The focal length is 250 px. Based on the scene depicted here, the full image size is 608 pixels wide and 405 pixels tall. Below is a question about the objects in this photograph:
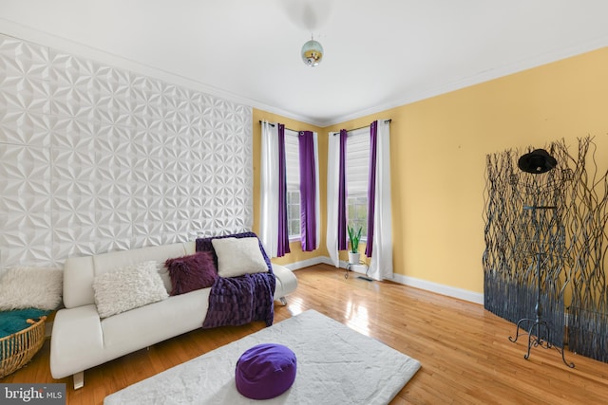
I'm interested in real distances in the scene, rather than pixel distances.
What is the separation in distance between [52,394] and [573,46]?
17.1ft

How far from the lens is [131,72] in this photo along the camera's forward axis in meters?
2.74

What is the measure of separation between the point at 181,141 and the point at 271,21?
1.82 m

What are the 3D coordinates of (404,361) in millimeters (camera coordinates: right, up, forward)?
(808, -1287, 1979)

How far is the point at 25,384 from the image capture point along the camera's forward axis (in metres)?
1.73

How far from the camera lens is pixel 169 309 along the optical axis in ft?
7.15

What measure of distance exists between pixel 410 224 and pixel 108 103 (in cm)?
407

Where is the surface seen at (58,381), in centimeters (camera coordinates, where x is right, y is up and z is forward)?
(-186, -136, 186)

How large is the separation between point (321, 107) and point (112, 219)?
10.7 feet

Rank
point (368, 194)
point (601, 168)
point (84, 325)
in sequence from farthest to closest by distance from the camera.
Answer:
point (368, 194) > point (601, 168) > point (84, 325)

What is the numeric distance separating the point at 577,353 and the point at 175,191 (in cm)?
433

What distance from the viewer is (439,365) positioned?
6.44ft

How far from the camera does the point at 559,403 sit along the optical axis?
1601 millimetres

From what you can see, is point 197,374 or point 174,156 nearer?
point 197,374

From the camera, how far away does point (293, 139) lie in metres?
4.44

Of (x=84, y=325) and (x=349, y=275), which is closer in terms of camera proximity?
(x=84, y=325)

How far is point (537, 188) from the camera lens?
250 centimetres

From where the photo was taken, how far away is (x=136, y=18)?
6.70ft

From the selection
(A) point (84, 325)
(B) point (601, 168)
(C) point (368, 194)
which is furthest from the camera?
(C) point (368, 194)

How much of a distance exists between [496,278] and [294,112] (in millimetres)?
3717

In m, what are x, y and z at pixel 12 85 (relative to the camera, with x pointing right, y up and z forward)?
(-2.58, 1.04, 2.18)

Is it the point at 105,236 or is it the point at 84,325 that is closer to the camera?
the point at 84,325

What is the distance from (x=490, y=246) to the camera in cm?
286
